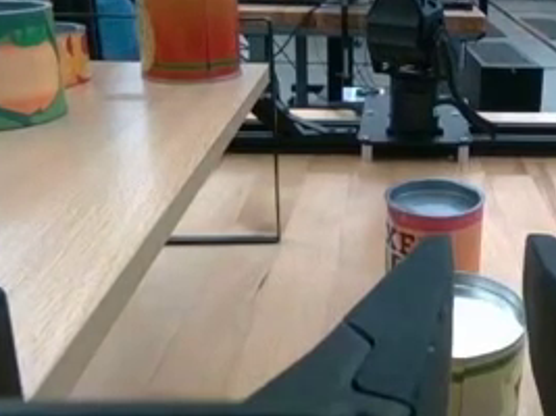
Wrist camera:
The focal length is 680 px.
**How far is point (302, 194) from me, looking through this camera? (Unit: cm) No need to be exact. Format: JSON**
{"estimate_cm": 67}

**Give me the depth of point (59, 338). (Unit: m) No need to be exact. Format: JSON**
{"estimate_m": 0.19}

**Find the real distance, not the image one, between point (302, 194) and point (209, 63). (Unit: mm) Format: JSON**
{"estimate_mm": 235}

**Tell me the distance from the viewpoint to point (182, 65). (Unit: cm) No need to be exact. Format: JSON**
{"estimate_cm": 46}

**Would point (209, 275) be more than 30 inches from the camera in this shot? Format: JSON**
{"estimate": false}

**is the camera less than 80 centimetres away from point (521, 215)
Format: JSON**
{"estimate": true}

